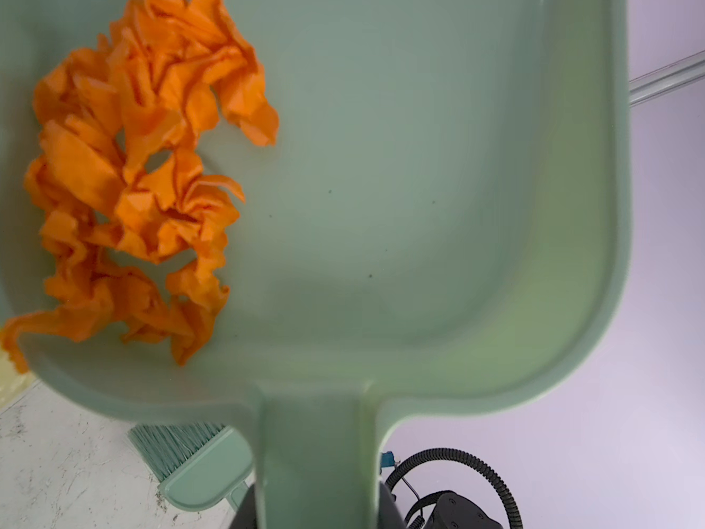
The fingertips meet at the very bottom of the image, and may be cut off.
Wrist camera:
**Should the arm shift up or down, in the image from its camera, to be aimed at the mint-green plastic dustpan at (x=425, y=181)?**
up

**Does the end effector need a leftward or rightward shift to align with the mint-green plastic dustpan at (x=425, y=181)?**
right

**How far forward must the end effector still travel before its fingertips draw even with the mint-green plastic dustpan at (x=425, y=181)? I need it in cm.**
4 cm

